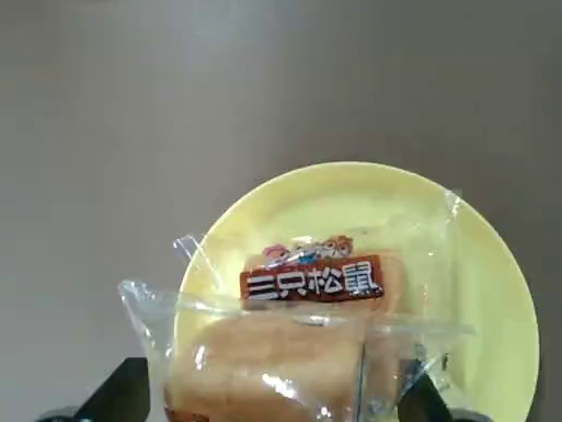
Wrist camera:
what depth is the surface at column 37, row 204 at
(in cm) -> 27.5
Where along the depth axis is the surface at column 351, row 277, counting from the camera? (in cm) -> 18.6
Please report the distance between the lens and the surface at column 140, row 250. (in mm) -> 259
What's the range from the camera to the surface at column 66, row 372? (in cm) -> 26.2
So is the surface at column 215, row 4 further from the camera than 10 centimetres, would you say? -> Yes
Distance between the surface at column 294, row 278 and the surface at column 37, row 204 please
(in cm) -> 18.4
